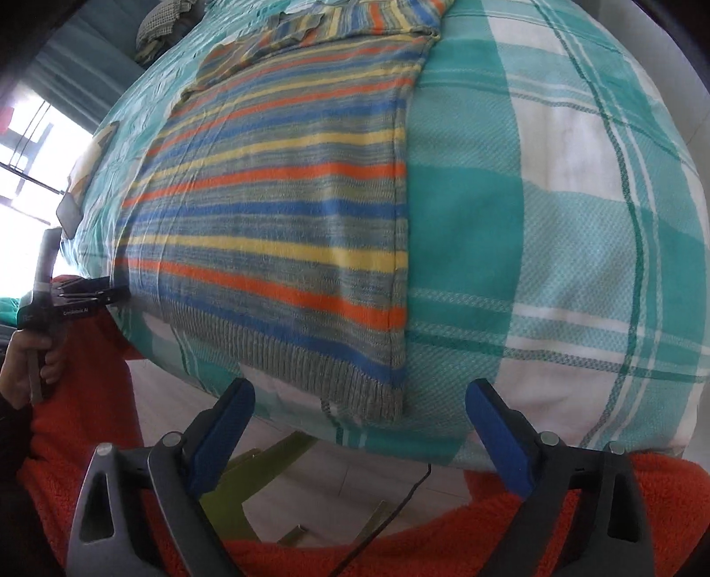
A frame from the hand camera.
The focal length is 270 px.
> Give me the range from the camera to the checked bedspread at (x=555, y=222). No need to be exact. If something is missing from the image, reply n/a.
About 11 cm.
> Depth reading at the surface at (x=270, y=513)? No need to be exact.
About 64 cm.
